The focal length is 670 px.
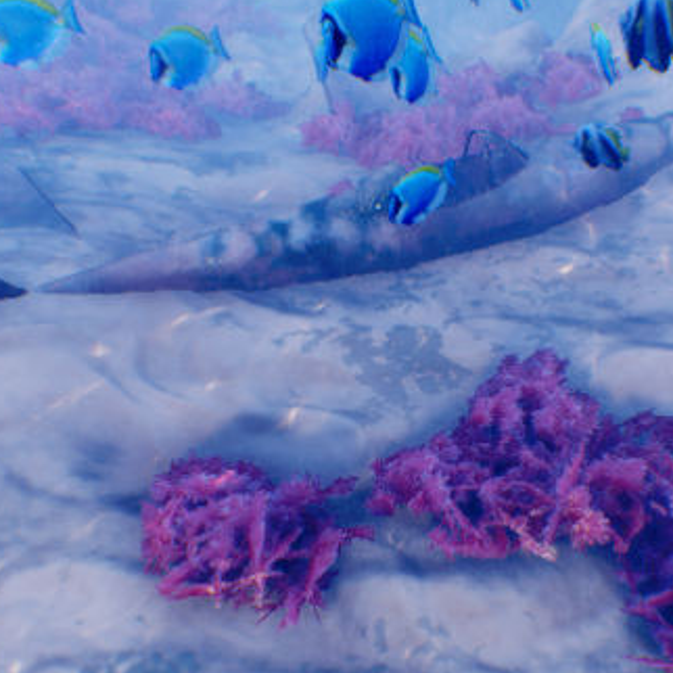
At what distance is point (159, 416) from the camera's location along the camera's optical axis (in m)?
5.88

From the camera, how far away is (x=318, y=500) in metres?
5.05

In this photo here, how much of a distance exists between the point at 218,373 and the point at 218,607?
7.42ft

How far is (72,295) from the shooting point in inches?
272

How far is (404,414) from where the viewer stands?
5996mm

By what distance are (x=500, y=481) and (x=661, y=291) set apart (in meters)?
3.67

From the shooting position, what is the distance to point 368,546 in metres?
5.01

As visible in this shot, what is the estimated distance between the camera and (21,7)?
4.58 metres

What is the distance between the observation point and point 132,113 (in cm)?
1156

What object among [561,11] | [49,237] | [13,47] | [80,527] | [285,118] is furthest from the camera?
[561,11]

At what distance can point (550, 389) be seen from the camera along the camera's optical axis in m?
5.45

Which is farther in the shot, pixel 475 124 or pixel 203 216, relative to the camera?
pixel 475 124

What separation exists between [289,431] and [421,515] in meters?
1.41

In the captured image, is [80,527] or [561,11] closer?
[80,527]

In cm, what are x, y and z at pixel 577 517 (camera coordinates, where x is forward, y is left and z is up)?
(478, -183, -137)

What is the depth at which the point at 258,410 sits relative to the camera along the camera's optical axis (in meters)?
6.03

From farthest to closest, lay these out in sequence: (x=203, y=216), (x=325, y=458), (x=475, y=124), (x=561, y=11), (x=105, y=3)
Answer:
(x=561, y=11), (x=105, y=3), (x=475, y=124), (x=203, y=216), (x=325, y=458)

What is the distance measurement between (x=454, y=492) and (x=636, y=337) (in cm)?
308

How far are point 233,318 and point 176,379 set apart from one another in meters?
1.03

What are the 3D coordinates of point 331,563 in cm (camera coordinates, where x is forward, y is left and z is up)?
(493, 2, -172)

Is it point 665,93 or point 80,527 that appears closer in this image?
point 80,527

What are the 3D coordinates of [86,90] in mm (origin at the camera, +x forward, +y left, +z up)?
(11397, 3846, 3798)

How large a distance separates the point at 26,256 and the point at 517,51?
29.4 ft
